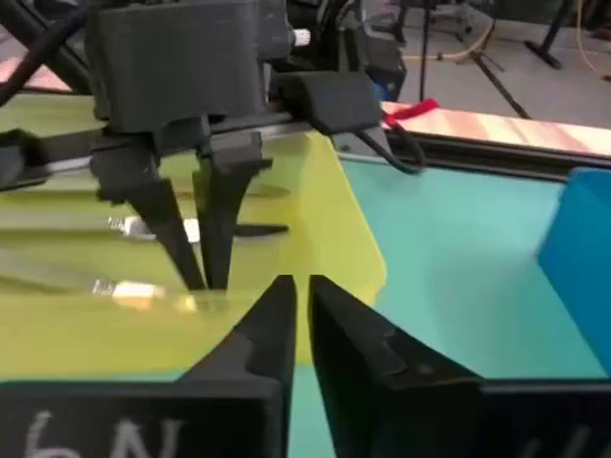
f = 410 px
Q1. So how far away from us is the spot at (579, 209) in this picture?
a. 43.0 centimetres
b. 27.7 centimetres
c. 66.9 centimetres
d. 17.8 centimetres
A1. b.

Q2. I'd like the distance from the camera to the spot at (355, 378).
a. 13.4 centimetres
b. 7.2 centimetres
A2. b.

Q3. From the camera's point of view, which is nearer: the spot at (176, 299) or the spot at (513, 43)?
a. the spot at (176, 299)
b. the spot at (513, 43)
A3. a.

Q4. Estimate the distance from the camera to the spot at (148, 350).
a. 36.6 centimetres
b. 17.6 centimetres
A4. b.

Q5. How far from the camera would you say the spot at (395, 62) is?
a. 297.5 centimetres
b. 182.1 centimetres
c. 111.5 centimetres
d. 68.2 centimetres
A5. b.

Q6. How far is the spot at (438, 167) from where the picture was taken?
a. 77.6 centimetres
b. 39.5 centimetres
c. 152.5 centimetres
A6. b.

